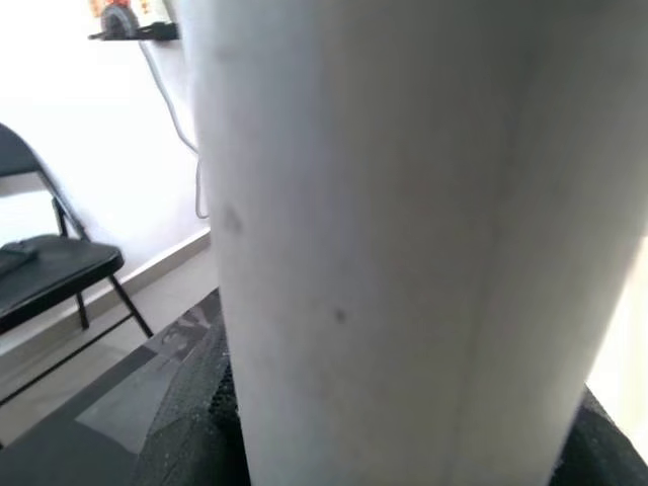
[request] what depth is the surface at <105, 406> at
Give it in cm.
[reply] Approximately 19.3 cm.
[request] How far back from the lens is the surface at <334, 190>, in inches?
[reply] Approximately 1.8 in.
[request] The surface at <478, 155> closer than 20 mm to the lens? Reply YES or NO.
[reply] NO.
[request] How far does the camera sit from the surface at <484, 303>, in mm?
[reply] Approximately 49 mm.
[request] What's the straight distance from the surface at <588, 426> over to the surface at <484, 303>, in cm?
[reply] Approximately 3.3 cm.
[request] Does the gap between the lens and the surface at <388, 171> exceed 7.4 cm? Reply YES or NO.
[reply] NO.
